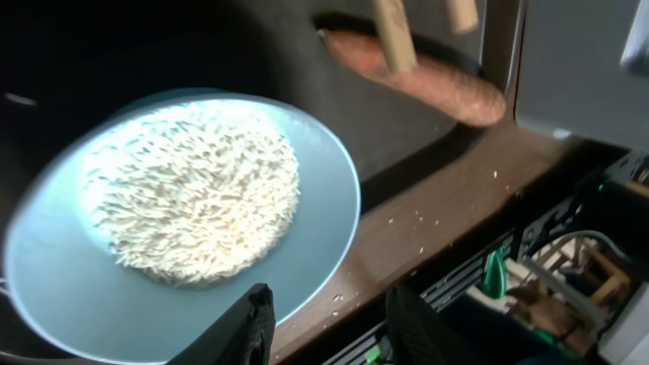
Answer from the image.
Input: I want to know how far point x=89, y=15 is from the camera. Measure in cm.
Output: 10.6 centimetres
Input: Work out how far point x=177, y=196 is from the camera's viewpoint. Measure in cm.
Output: 13.9 centimetres
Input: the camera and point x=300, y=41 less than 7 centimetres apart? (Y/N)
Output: N
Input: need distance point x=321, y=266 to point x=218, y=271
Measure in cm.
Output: 5.2 centimetres
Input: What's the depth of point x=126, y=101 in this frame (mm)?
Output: 124 millimetres
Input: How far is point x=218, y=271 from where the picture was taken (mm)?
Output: 165 millimetres
